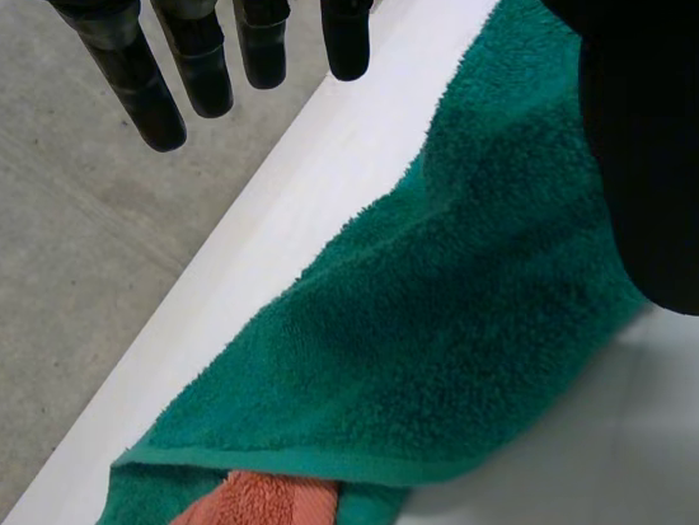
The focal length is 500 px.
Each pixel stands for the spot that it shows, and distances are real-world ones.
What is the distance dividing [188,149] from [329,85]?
0.203 m

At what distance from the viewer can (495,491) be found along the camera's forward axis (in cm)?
13.8

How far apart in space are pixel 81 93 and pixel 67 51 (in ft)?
0.151

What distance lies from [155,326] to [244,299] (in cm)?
20.9

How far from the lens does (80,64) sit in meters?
0.553

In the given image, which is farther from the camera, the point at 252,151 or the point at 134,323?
the point at 252,151

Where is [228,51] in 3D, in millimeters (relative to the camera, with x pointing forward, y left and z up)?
(653, 158, 276)

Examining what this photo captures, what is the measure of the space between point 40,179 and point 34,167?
0.045ft

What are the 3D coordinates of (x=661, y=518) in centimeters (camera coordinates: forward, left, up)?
(10.7, -6.8, -5.6)

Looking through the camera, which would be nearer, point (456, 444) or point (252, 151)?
point (456, 444)

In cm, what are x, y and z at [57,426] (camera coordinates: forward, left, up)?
(52.2, 30.3, -17.1)

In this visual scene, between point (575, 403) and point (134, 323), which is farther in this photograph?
point (134, 323)

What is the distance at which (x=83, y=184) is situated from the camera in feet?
1.800

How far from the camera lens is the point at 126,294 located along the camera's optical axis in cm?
56.7

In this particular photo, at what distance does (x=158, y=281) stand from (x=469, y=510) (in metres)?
0.519

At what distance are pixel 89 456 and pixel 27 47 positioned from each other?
42.0 centimetres

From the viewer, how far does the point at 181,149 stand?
2.005ft

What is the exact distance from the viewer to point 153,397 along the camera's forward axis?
38.5 cm

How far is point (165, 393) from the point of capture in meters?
0.369

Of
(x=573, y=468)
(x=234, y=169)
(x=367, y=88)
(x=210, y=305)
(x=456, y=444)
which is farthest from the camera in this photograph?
(x=234, y=169)

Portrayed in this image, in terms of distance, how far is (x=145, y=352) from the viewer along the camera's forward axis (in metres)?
0.493

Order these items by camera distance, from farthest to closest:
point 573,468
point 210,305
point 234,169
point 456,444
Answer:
point 234,169 → point 210,305 → point 456,444 → point 573,468

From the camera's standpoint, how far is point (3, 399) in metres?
0.498
